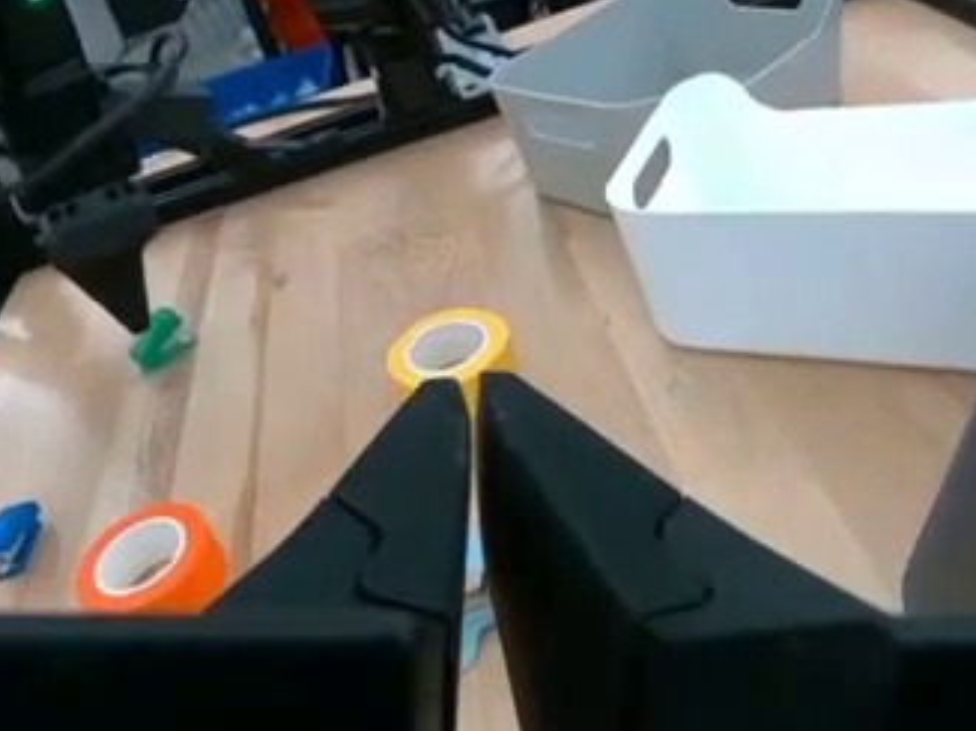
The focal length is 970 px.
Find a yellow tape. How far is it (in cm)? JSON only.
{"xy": [458, 347], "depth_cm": 48.1}
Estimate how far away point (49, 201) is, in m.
0.482
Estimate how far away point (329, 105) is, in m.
0.865
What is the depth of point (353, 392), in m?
0.515
